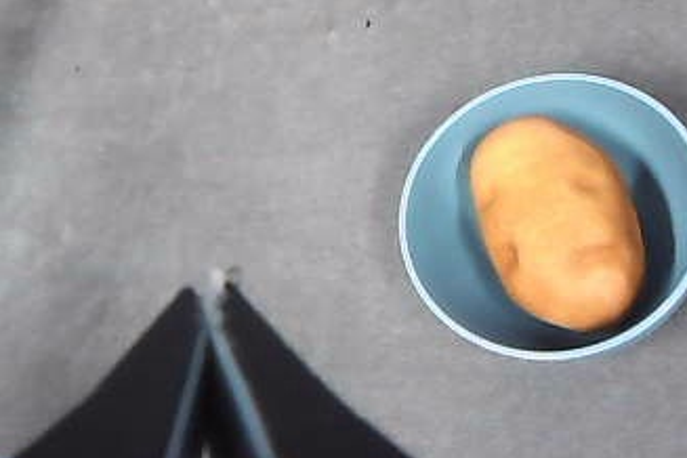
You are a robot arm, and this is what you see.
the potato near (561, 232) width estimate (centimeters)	5.7
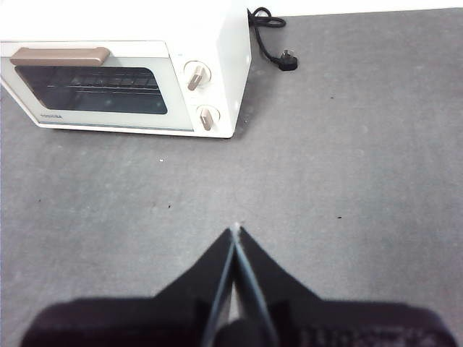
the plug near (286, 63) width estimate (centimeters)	3.8
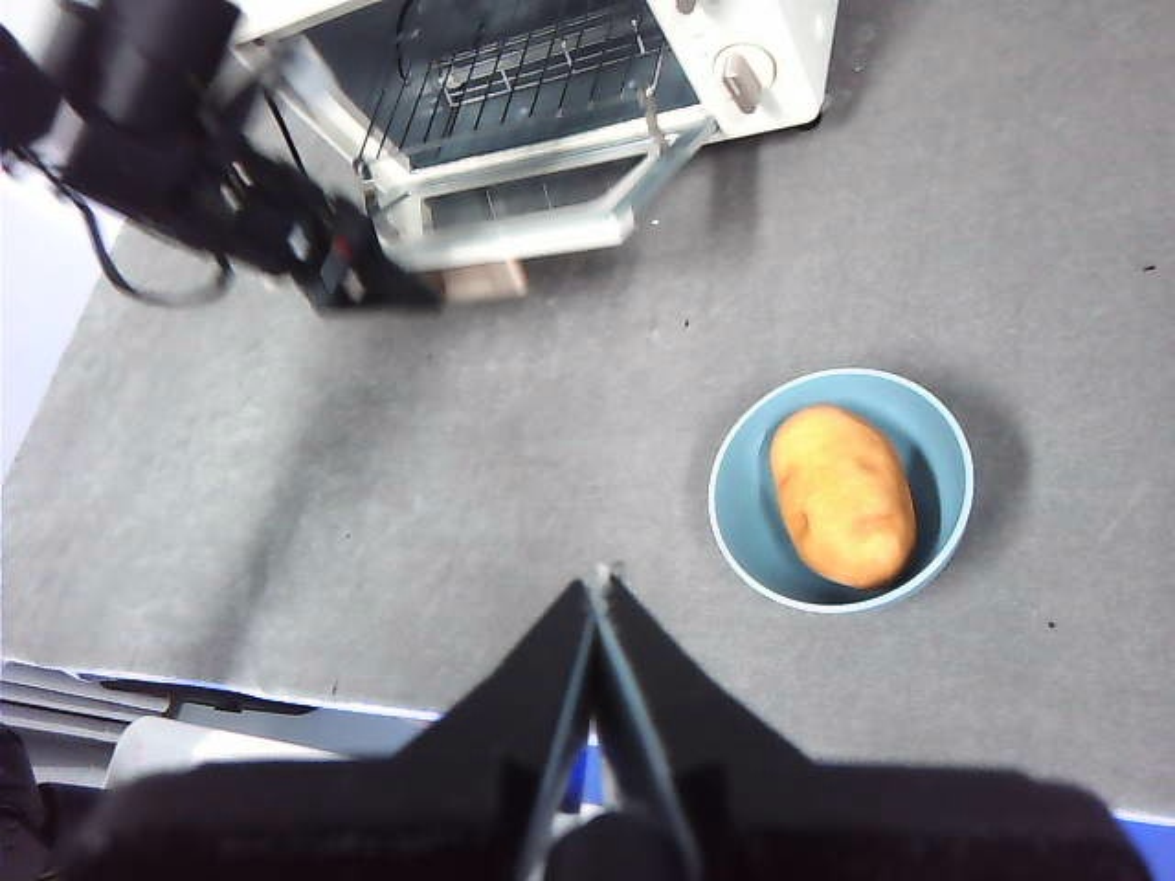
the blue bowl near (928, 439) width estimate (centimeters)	12.0
